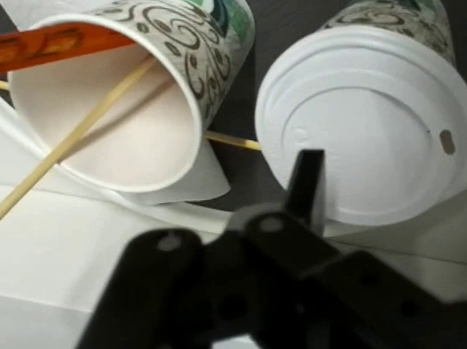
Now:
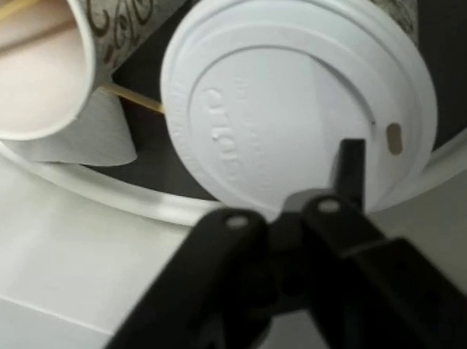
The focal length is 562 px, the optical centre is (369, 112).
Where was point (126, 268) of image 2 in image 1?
hidden
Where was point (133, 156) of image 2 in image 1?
[227, 187]
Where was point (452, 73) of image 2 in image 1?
out of view
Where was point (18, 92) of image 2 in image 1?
[139, 152]
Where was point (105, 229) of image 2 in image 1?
hidden
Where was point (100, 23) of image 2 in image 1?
[198, 89]
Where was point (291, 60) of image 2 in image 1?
[355, 96]
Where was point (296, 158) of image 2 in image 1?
[372, 170]
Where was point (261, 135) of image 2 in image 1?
[341, 156]
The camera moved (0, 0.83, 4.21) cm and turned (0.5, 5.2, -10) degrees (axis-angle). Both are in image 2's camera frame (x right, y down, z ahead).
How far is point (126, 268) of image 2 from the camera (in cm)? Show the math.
In image 1: hidden, so can't triangulate
Depth by eye ≈ 34.5 cm
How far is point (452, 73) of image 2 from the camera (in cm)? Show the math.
In image 1: out of view, so can't triangulate
Depth by eye ≈ 29.2 cm
